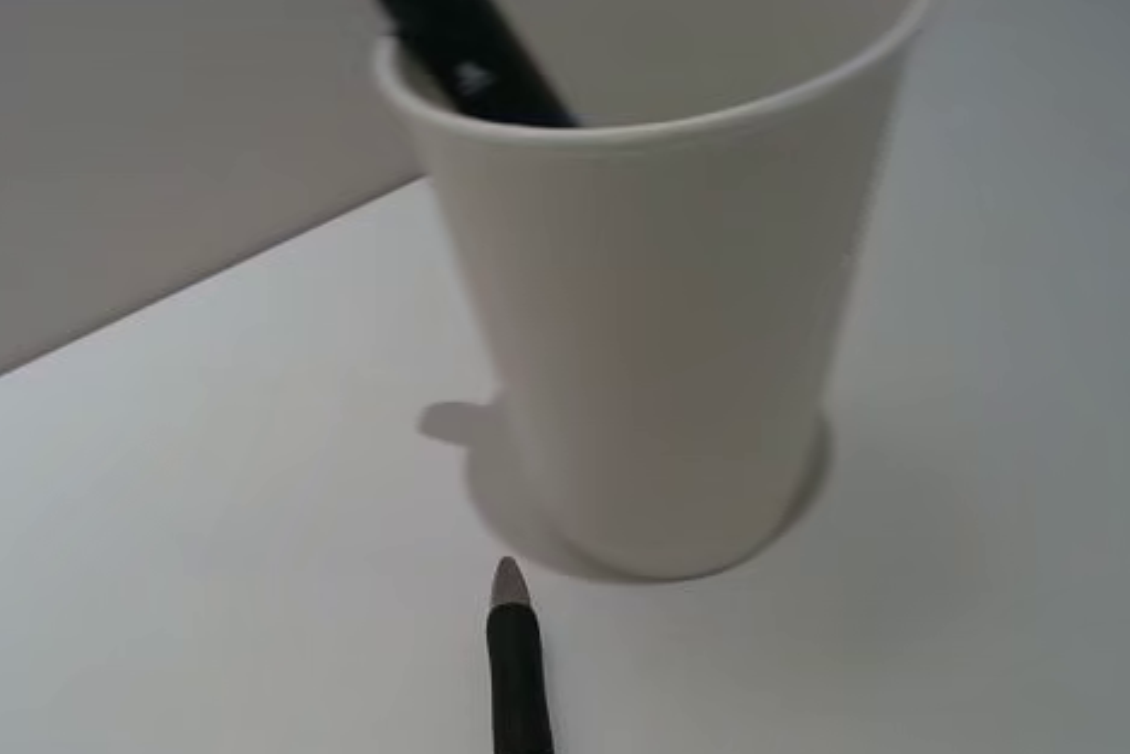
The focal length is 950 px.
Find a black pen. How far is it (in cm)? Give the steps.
Pixel: (451, 25)
Opposite edges: (426, 69), (501, 16)
Size in the image = sqrt((501 - 426)**2 + (69 - 16)**2) = 92 px
Physical size ~ 1.4 cm
Distance from the camera = focal length * physical size / size in the image = 950 * 1.4 / 92 = 14.5 cm
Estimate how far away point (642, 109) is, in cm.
18.8
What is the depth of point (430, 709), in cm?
20.5
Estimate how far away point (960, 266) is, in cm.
28.1
